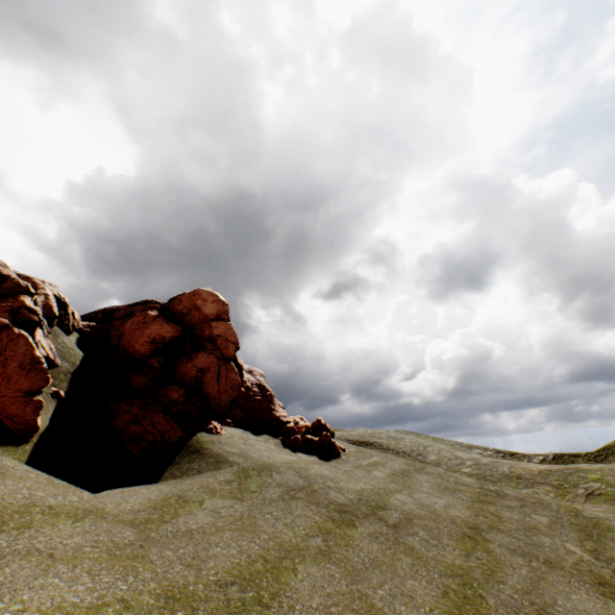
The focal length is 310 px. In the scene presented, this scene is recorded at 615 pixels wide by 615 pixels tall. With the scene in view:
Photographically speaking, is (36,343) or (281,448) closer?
(36,343)

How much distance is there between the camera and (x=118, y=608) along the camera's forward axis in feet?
14.1

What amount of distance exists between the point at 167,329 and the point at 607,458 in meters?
57.3

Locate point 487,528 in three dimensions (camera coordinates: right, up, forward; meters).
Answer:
(5.97, -7.34, 10.20)

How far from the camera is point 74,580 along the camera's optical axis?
4523 millimetres

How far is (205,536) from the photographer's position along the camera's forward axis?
6906mm

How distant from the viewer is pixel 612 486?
2361 centimetres

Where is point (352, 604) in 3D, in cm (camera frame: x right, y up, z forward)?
(87, -576, 595)

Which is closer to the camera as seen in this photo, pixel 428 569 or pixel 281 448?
pixel 428 569

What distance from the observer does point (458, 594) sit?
7004mm

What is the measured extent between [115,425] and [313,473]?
25.9ft

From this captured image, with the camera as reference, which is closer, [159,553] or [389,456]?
[159,553]

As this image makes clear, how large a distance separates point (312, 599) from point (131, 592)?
3242mm

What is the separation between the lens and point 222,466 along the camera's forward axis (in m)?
11.1

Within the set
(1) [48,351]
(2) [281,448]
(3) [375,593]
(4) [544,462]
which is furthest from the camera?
(4) [544,462]

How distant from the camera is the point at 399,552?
8.16 m

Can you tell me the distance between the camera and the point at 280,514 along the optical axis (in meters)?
8.62

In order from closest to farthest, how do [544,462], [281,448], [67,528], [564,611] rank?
[67,528]
[564,611]
[281,448]
[544,462]

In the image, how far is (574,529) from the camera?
10.8 m

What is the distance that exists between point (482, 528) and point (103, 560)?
10914 millimetres

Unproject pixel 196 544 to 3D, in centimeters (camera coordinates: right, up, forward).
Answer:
(-237, -506, 656)

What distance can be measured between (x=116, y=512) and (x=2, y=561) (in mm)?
2926

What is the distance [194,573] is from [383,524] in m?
5.92
